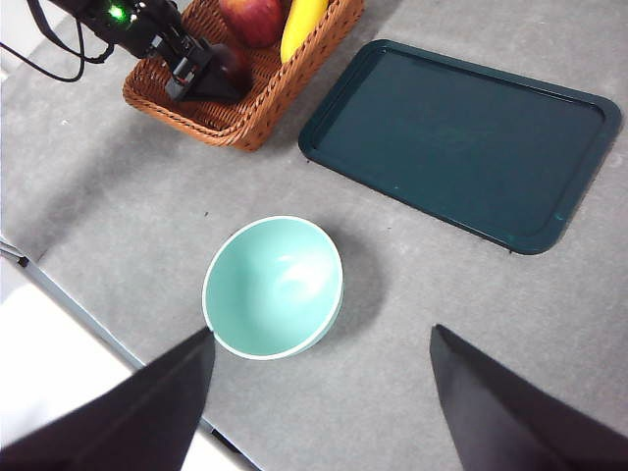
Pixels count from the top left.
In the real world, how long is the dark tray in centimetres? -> It's 26.7 cm long.
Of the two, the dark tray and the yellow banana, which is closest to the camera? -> It's the dark tray.
